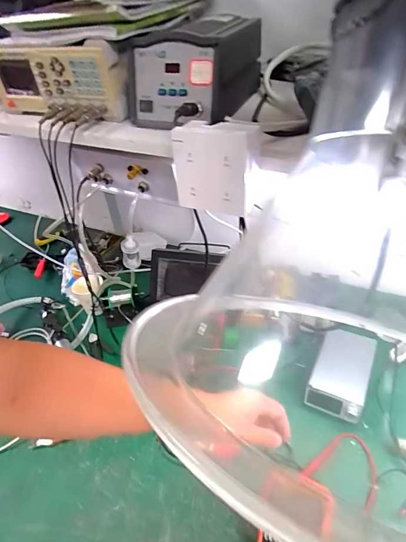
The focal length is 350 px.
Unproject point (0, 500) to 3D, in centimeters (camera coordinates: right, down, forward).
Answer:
(-33.2, 37.5, 58.0)

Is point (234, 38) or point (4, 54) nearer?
point (234, 38)

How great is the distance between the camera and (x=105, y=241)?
3.583ft

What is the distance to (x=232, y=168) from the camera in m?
0.370

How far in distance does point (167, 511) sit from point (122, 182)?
518 mm

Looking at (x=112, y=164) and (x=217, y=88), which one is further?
(x=112, y=164)

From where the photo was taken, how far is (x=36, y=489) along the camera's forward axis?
1.924 ft

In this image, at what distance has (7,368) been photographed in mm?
362

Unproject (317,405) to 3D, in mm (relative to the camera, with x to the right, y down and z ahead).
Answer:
(208, 244, 644)

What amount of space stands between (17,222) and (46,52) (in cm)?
97.7

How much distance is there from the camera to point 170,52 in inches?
16.87

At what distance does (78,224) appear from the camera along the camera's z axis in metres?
0.573

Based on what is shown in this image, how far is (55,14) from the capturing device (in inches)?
17.22

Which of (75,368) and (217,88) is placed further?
(217,88)

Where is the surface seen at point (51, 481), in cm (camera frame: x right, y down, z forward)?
(-25.4, 35.2, 59.5)

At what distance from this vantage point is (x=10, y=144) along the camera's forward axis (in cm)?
108.6

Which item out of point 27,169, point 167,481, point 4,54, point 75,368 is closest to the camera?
point 75,368

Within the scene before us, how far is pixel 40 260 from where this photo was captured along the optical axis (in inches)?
40.46

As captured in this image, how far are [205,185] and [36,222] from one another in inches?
42.29

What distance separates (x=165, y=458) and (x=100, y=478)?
0.110 metres

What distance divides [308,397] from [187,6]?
0.690 metres

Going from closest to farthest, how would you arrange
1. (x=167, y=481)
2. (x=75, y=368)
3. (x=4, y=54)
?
(x=75, y=368) → (x=4, y=54) → (x=167, y=481)

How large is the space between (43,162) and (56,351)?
0.878 m
